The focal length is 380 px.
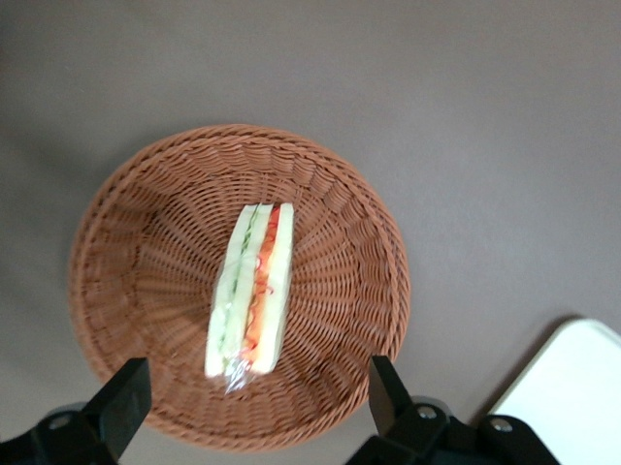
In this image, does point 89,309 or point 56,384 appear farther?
point 56,384

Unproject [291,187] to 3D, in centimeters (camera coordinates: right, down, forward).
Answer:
(-2.0, -4.6, 34.8)

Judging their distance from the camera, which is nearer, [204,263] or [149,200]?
[149,200]

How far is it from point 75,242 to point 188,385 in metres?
0.167

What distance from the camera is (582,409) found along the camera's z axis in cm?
40.3

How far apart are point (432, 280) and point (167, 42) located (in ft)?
1.114

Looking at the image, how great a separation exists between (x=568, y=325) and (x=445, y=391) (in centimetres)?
14.4

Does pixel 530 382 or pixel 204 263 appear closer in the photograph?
pixel 204 263

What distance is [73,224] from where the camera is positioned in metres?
0.362

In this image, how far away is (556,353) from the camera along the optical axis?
1.286 feet

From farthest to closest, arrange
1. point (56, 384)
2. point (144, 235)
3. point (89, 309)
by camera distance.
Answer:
point (56, 384) > point (144, 235) > point (89, 309)

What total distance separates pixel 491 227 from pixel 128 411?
13.90 inches

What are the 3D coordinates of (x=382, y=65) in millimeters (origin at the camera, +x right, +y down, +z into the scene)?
(65, -161, 349)

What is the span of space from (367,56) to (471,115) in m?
0.114

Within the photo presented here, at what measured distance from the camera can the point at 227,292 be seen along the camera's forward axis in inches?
10.83

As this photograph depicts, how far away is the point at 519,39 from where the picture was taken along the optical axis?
34.9cm

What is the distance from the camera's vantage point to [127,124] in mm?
351

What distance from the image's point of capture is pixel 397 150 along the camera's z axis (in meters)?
0.361

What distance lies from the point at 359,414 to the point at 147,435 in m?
0.227

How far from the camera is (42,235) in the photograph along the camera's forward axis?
36.3cm

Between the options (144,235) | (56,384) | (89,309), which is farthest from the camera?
(56,384)

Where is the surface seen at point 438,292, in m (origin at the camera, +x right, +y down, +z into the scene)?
(0.127, 0.056, 0.383)

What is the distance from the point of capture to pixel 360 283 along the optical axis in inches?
14.53
